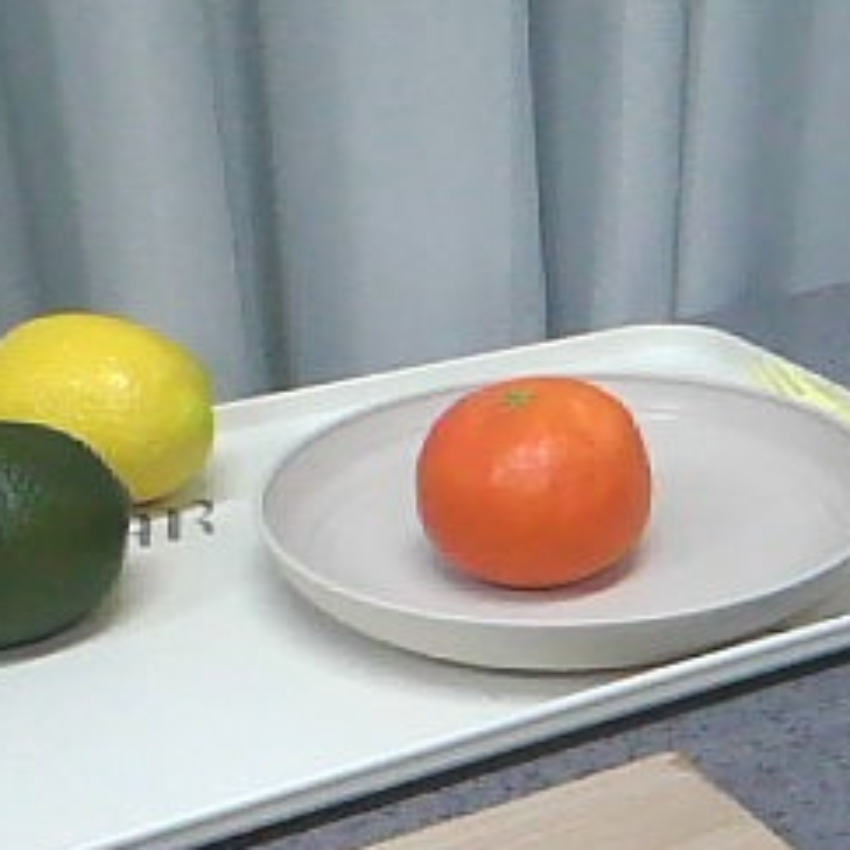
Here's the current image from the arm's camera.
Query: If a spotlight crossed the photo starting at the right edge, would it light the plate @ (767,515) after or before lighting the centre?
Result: before
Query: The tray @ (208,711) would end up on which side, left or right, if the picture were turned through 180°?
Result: right
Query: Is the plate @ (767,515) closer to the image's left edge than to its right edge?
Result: no
